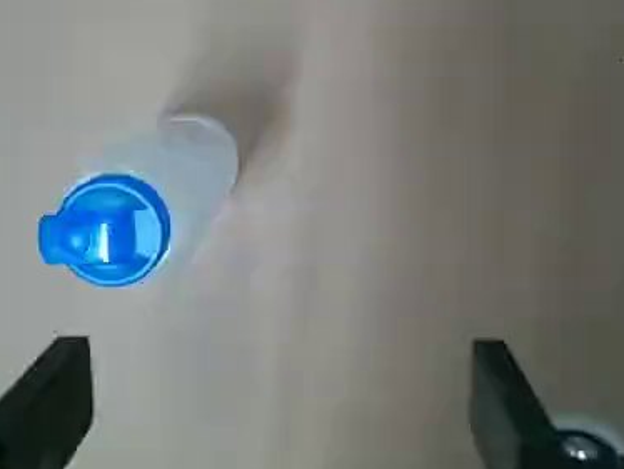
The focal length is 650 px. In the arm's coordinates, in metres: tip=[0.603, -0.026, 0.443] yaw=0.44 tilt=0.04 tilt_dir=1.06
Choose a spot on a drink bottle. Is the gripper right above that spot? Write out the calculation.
Drink bottle: pixel (127, 222)
Going straight down, the gripper lands at: (302, 145)
Gap right in the picture ≈ -0.094 m
Gap up in the picture ≈ -0.016 m
Picture right, in the arm's axes = (cos(yaw), sin(yaw)) = (cos(0.44), sin(0.44)) = (0.905, 0.426)
Picture up, in the arm's axes = (-sin(yaw), cos(yaw)) = (-0.426, 0.905)
Move = gap right × picture right + gap up × picture up = -0.094 × (0.905, 0.426) + (-0.016) × (-0.426, 0.905) = (-0.078, -0.055) m
Goal = tip + move = (0.603, -0.026) + (-0.078, -0.055) = (0.525, -0.081) m
Distance to move = √((-0.078)² + (-0.055)²) = 0.095 m
Lined up (within 0.02 m)? 0.095 ≥ 0.02, so no
